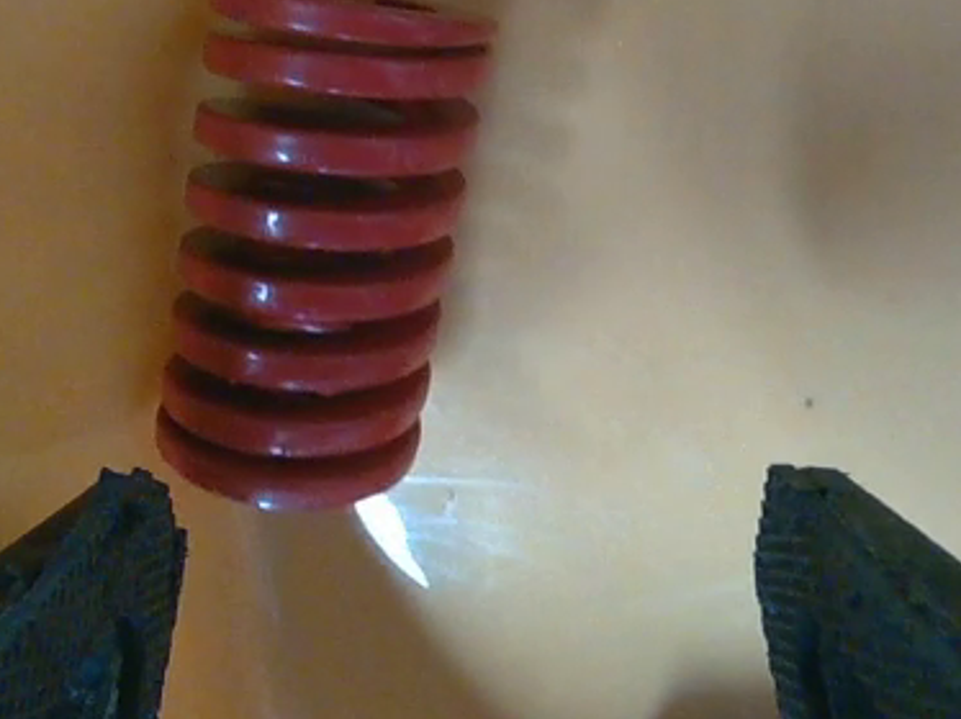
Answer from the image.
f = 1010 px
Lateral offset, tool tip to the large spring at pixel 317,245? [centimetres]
1.7 centimetres to the left.
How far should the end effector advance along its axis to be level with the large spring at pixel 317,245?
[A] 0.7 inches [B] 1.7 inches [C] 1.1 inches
A
